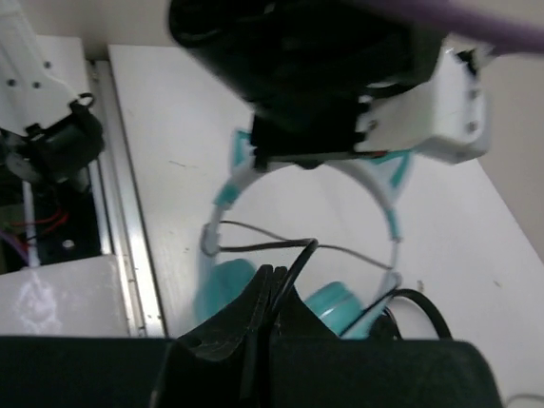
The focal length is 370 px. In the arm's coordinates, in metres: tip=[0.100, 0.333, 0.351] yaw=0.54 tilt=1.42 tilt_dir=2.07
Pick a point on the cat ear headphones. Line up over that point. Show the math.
Cat ear headphones: at (381, 176)
Where the gripper would land: (197, 388)
Offset right in the picture ~ 0.110 m
Offset up in the picture ~ 0.136 m
Picture right, in the arm's axes = (cos(yaw), sin(yaw)) = (cos(0.54), sin(0.54)) = (0.858, 0.514)
Picture up, in the arm's axes = (-sin(yaw), cos(yaw)) = (-0.514, 0.858)
Move = offset right * picture right + offset up * picture up = 0.110 * (0.858, 0.514) + 0.136 * (-0.514, 0.858) = (0.024, 0.173) m
New position = tip + move = (0.100, 0.333) + (0.024, 0.173) = (0.124, 0.506) m
Distance to move = sqrt(0.024**2 + 0.173**2) = 0.175 m
Lined up to begin with (within 0.02 m)? 0.175 >= 0.02, so no
